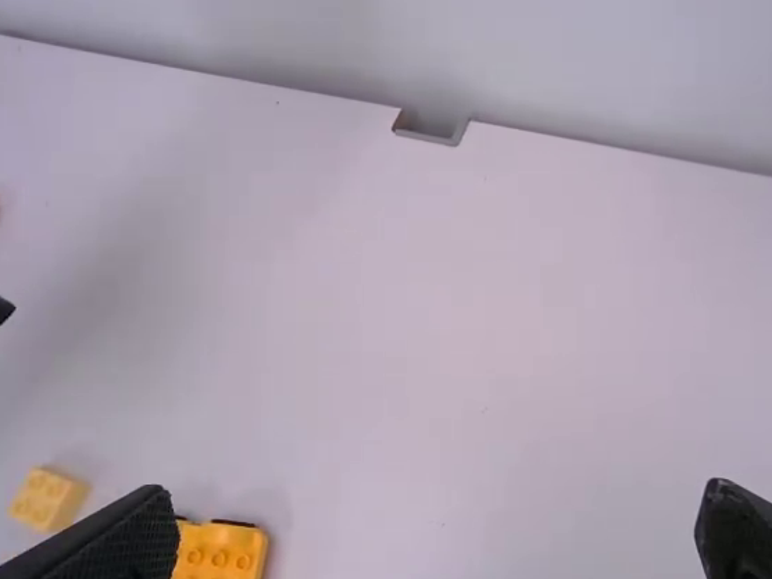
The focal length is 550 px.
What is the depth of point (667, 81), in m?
0.396
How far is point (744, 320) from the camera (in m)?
0.361
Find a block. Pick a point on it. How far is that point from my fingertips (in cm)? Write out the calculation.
Where the fingertips would meet: at (434, 512), depth ~ 9.5 cm
Block: at (50, 497), depth ~ 35.6 cm
Forward = object depth - fingertip depth = 35.6 - 9.5 = 26.1 cm
Right of the fingertips ~ -25.2 cm
Down from the fingertips ~ 8.7 cm
Total distance = sqrt(forward**2 + right**2 + down**2) = sqrt(26.1**2 + (-25.2)**2 + 8.7**2) = 37.3 cm
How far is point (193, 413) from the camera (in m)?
0.388
